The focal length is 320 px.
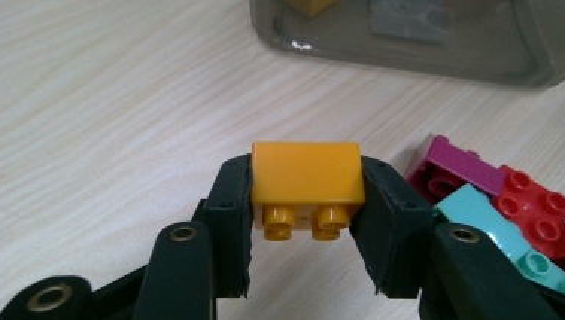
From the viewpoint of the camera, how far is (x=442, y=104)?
0.193m

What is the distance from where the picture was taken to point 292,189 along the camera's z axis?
90 mm

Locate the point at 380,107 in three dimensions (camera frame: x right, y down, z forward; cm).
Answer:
(5.7, -3.0, 18.9)

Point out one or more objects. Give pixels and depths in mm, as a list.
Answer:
- orange brick (306, 183): 92 mm

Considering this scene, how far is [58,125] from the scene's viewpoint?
0.167 meters

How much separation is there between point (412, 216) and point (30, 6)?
263mm

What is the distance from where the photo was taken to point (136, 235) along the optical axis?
0.466 feet

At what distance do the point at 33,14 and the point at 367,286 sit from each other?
0.256m

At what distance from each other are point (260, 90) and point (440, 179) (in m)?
0.106

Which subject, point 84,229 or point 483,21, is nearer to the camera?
point 84,229

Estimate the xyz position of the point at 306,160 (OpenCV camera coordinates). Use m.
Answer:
(0.007, 0.000, 0.095)

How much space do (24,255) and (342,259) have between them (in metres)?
0.138

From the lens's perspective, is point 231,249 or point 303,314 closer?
point 231,249

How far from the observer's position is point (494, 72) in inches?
7.55

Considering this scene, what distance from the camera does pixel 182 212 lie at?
149 millimetres

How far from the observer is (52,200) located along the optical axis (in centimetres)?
14.7

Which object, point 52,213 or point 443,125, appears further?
point 443,125

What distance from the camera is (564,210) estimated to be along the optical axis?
0.139m
